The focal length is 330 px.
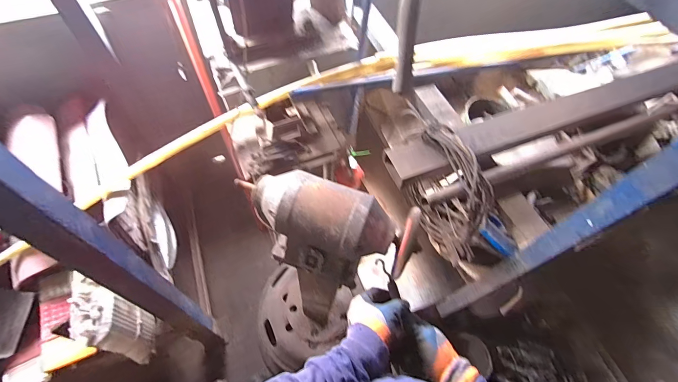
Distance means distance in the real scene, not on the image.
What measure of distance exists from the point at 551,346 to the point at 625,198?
1.15m

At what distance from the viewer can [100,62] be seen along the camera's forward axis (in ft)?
4.07

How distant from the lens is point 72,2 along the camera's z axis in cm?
107.7

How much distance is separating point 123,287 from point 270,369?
82.4 cm

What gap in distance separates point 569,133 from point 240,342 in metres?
1.84

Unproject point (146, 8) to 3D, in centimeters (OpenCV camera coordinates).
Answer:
(-70.5, -67.1, 121.0)

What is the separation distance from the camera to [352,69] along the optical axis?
1108 mm

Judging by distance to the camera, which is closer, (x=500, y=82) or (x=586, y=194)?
(x=586, y=194)

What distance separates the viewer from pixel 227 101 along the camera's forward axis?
1159 mm

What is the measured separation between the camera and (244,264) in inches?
65.76

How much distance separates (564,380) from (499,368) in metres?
0.27

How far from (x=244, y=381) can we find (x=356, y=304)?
1171 millimetres

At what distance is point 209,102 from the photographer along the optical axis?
1.41 m

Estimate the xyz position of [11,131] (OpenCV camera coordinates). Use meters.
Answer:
(-1.186, -0.215, 1.193)

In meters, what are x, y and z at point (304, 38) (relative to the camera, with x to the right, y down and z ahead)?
(-0.119, -0.522, 1.133)

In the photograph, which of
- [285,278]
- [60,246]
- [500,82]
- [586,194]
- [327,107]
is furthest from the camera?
[500,82]

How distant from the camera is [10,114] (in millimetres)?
1194

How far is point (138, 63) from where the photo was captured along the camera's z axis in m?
1.29

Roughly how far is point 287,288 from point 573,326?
4.208 ft

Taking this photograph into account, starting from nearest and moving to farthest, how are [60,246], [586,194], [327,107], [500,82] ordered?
[60,246] < [327,107] < [586,194] < [500,82]

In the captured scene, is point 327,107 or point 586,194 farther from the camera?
point 586,194

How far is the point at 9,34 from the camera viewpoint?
1.07m

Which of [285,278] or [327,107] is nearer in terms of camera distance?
[327,107]
